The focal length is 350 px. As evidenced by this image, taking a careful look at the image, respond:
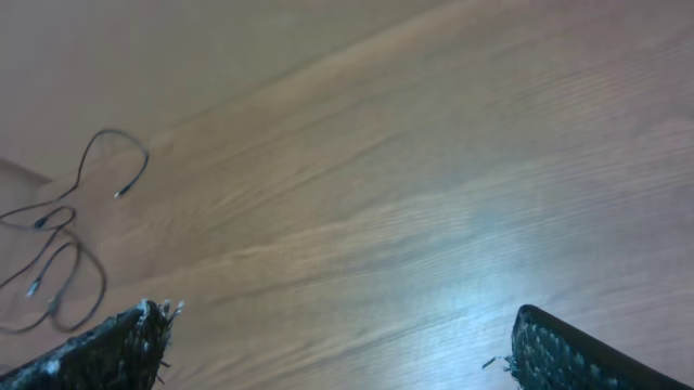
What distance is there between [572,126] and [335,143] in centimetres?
34.8

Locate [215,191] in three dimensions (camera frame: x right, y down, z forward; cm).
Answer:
(-24.8, -0.4, 67.9)

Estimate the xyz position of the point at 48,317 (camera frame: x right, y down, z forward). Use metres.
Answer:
(-0.608, 0.257, 0.716)

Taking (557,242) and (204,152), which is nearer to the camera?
(557,242)

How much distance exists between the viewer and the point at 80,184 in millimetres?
896

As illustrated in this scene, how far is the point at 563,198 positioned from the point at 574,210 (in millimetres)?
19

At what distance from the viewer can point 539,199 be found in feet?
1.424

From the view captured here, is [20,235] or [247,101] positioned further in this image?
[20,235]

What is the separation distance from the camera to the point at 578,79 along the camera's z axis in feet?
1.580

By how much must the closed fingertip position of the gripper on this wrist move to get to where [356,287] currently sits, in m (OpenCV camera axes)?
(0.017, 0.094, 0.387)

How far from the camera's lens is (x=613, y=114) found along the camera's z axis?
0.443 m

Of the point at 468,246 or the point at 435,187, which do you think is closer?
the point at 468,246

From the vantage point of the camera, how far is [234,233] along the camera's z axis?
2.008ft

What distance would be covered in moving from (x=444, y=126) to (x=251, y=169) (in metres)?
0.357

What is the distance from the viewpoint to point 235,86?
2.502 ft

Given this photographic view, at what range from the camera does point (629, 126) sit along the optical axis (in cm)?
42.9

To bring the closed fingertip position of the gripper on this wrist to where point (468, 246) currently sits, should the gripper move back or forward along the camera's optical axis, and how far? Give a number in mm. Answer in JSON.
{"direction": "forward", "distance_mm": 350}

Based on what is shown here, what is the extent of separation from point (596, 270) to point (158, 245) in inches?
27.55

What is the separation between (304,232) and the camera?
1.821 ft

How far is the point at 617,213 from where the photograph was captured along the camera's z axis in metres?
0.394

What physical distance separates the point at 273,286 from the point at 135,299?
30.1 centimetres

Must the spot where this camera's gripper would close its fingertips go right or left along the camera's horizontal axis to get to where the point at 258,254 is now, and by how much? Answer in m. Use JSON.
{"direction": "left", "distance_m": 0.138}

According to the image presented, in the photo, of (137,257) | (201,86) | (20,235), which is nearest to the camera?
(137,257)

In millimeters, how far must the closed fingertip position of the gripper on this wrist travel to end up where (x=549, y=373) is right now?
51

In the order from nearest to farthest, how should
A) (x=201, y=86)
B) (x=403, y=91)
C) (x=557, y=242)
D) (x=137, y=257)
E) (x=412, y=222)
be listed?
(x=557, y=242), (x=412, y=222), (x=403, y=91), (x=137, y=257), (x=201, y=86)

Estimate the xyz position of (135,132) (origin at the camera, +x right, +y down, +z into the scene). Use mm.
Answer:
(-505, -147, 845)

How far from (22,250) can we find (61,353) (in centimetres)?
110.7
